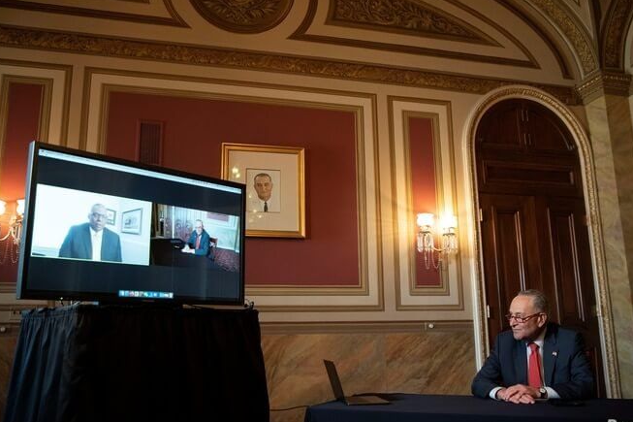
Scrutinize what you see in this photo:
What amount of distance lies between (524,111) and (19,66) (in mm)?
4542

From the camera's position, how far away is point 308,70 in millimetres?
5498

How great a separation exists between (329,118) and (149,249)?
2.90 m

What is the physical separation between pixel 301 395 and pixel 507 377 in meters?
2.16

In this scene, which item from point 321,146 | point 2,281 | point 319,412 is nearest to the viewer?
point 319,412

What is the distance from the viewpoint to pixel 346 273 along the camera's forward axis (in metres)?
5.19

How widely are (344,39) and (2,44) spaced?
9.39 ft

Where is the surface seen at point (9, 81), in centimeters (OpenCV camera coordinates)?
(-241, -101, 484)

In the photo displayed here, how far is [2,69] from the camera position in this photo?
484 centimetres

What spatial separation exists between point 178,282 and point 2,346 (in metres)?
2.21

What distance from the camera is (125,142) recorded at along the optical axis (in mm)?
4933

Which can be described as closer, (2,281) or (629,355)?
(2,281)

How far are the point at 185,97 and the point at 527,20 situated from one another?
354 centimetres

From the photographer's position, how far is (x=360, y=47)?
568 centimetres

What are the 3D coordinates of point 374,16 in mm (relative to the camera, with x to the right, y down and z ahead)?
(552, -1841, 5795)

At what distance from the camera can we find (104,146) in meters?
4.88

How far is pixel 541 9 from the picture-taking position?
20.0ft

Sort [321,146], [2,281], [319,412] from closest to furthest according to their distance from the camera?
[319,412], [2,281], [321,146]

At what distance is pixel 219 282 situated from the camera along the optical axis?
10.3 ft

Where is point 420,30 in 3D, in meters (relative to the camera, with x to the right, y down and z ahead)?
(1.00, -1.74, 5.90)

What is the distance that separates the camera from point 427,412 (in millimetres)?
2361

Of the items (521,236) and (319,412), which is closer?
(319,412)

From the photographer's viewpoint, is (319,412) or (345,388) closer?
(319,412)
